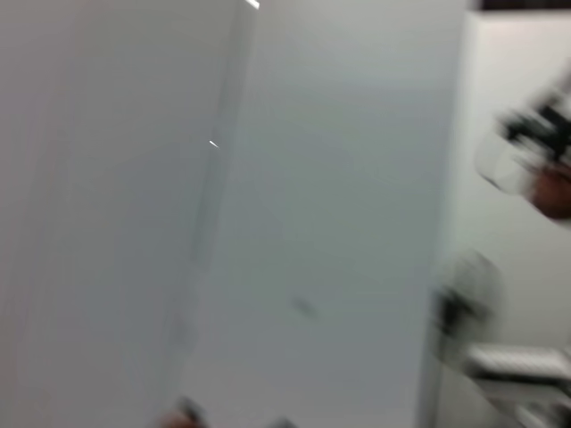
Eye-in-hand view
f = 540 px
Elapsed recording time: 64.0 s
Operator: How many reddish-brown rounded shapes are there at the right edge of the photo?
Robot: Just one.
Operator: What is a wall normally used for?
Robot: A wall is normally used to enclose or divide a space.
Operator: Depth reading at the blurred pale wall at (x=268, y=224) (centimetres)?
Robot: Estimated at 88.0 centimetres.
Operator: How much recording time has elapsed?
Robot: The elapsed recording time is 64.0 s.
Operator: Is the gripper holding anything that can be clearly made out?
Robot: No, nothing can be clearly made out in the gripper's grasp.
